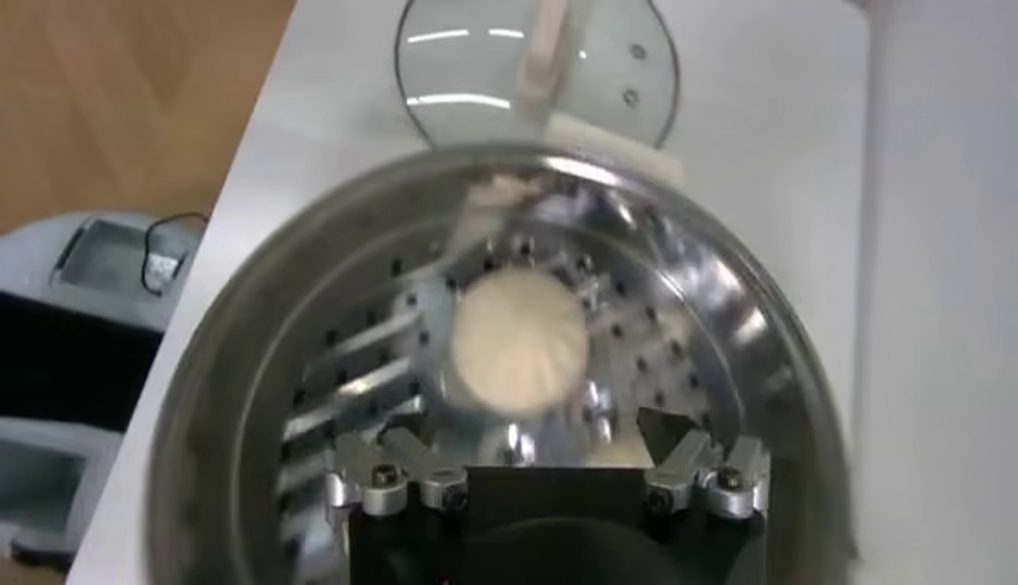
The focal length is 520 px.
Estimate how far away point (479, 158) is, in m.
0.26
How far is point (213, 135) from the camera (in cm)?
111.6
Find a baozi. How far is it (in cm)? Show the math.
Location: (517, 337)
Edge pixels: (514, 414), (525, 267)
Size in pixels = sqrt((525 - 514)^2 + (414 - 267)^2) = 147 px
True size: about 7.9 cm
Depth = focal length * true size / size in pixels = 520 * 7.9 / 147 = 27.9 cm
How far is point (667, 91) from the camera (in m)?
0.53
